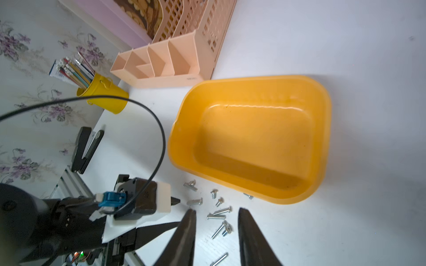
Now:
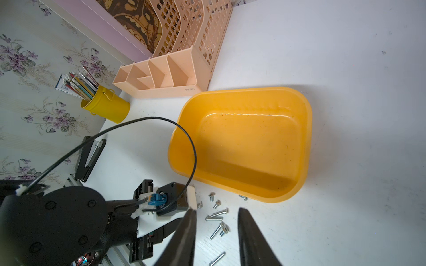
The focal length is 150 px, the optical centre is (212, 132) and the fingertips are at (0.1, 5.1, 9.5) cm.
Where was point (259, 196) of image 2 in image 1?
[266, 195]
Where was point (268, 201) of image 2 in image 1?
[276, 201]
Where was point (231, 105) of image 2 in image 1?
[237, 95]
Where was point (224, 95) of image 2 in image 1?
[229, 84]
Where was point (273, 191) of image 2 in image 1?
[281, 190]
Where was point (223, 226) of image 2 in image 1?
[226, 226]
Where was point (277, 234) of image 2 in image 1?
[284, 236]
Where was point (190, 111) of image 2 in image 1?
[191, 101]
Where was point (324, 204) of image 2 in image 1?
[339, 207]
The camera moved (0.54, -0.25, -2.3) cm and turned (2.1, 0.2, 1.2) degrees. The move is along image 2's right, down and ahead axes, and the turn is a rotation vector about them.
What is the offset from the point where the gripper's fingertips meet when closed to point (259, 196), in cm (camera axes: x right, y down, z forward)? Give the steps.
Same point in image 1: (266, 195)
Lens distortion: small
With the camera's turn undone = (266, 195) rotated by (-2.1, -0.2, -1.2) degrees = (268, 200)
Disparity in x = 268 - 259 = 9 px, too small to triangulate
Estimated depth ~ 19.7 cm
Right of the camera ~ 6.2 cm
Down from the camera ~ 7.8 cm
From the fingertips = (right, down, depth) - fingertips = (6.2, 7.8, 19.7) - (0.1, 5.1, 9.5) = (6.1, 2.7, 10.2) cm
Is that point where the fingertips would close? no
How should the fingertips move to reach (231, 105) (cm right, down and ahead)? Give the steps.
Same point in image 1: (237, 95)
Lens distortion: small
With the camera's turn undone = (237, 95) rotated by (-2.1, -0.2, -1.2) degrees = (236, 100)
Disparity in x = 236 - 231 = 5 px, too small to triangulate
Estimated depth ~ 31.7 cm
Right of the camera ~ 4.0 cm
Down from the camera ~ -5.4 cm
From the fingertips = (right, down, depth) - fingertips = (4.0, -5.4, 31.7) - (0.1, 5.1, 9.5) = (3.9, -10.5, 22.2) cm
Is that point where the fingertips would close? no
